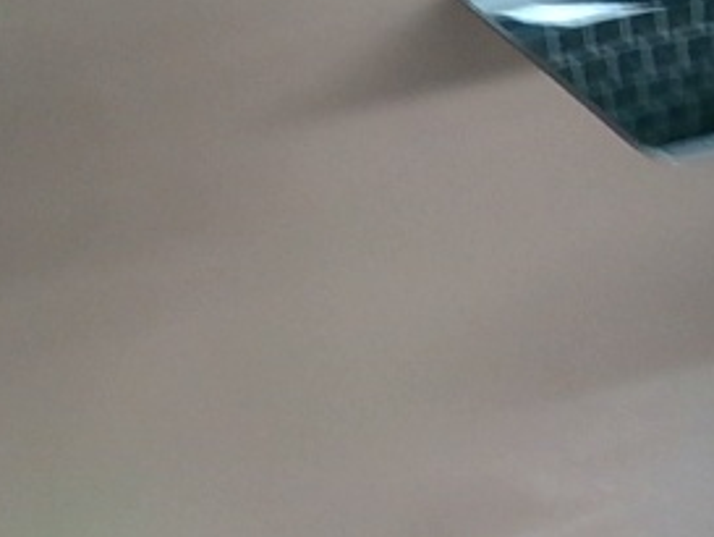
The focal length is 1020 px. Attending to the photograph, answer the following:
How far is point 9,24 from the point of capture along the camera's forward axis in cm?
43.7

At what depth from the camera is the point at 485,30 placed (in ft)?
1.592

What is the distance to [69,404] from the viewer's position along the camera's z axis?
54.2 centimetres

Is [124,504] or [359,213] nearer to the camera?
[359,213]

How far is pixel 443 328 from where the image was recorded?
0.570m

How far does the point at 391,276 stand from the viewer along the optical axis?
54.5 cm

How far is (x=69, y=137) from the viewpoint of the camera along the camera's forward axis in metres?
0.468

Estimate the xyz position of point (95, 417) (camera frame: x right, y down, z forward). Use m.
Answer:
(-0.144, 0.082, 0.551)

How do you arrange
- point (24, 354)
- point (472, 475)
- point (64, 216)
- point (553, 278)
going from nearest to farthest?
point (64, 216) → point (24, 354) → point (553, 278) → point (472, 475)

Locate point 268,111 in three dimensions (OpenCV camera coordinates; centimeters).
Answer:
(-4.2, -7.3, 48.2)

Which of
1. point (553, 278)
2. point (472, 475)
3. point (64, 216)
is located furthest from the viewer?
point (472, 475)

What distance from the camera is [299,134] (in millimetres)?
492

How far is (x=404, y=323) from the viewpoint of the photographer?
563mm

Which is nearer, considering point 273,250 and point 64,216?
point 64,216

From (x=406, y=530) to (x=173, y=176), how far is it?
293mm

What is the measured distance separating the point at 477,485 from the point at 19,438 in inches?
11.08

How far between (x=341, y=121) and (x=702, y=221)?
220 millimetres

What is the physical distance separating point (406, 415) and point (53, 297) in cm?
21.6

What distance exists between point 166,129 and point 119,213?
49 mm

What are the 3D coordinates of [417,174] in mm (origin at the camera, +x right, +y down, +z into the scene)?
(30, -47, 517)

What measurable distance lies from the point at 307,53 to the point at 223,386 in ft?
0.629

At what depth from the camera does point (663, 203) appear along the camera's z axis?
0.559m

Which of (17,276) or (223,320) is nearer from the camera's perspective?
(17,276)
